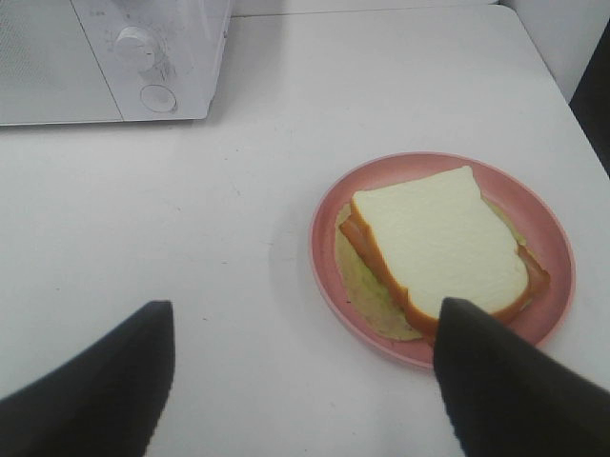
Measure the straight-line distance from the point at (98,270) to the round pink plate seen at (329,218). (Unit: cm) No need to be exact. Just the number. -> 21
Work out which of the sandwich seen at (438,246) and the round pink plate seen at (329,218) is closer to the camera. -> sandwich
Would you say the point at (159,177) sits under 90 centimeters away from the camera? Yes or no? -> yes
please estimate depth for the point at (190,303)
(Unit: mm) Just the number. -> 397
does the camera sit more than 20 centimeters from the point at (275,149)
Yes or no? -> yes
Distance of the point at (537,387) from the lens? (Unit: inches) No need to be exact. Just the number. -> 3
